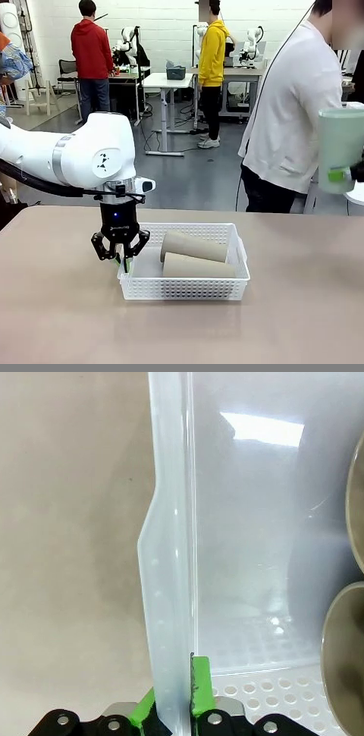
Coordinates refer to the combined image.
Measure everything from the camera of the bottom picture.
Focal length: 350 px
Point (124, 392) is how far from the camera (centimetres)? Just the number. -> 14.3
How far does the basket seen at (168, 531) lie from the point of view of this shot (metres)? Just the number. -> 0.089
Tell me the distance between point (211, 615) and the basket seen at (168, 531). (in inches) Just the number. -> 4.6
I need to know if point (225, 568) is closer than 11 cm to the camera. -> no
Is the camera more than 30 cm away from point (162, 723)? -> no
